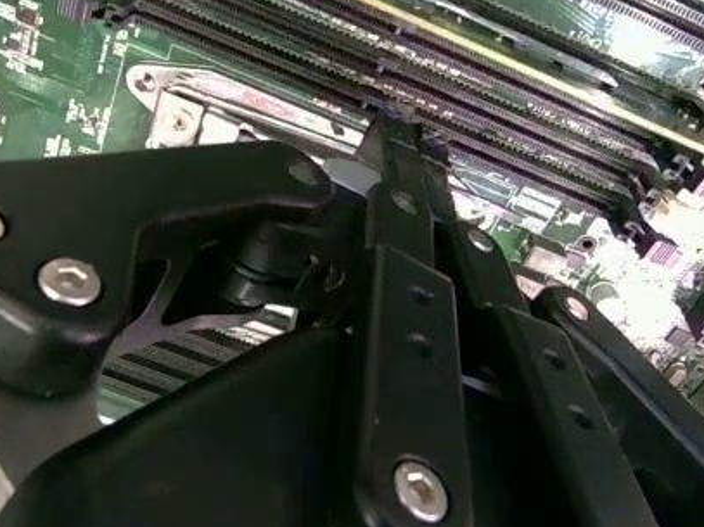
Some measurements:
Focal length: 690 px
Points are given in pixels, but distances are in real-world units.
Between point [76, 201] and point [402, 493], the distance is 50 millimeters.
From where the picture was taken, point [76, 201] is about 81 millimeters away.
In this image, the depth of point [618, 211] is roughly 174 millimeters.
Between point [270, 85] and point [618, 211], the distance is 94 millimeters.
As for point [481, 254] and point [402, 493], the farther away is point [481, 254].
